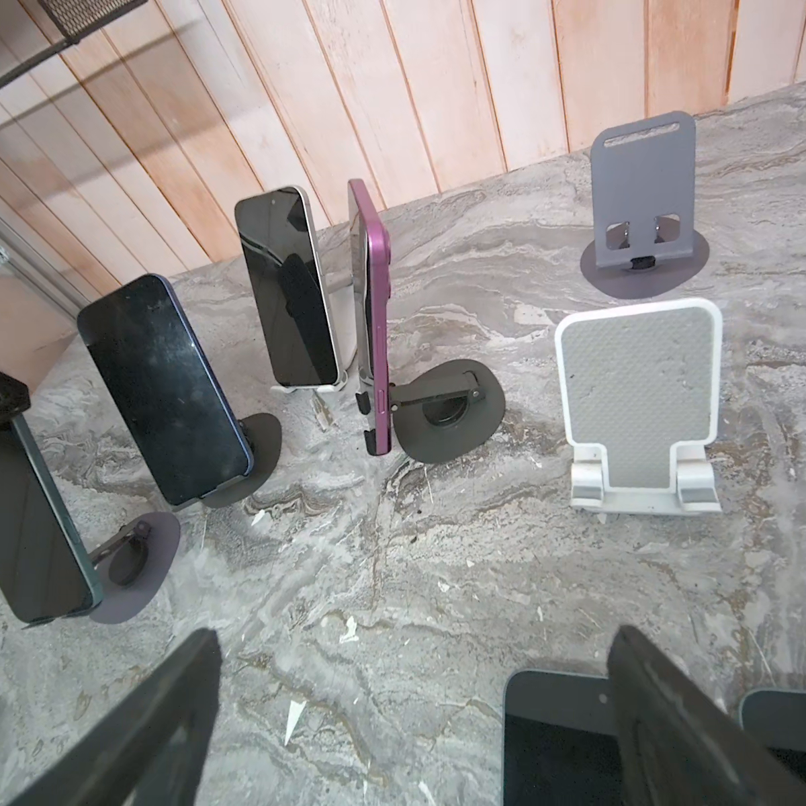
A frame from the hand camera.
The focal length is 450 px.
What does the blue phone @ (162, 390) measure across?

7.3 cm wide.

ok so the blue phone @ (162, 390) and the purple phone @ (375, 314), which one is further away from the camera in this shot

I'd go with the blue phone.

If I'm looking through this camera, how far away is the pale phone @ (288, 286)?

The depth is 36.1 cm.

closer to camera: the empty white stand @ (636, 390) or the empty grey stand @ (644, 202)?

The empty white stand is in front.

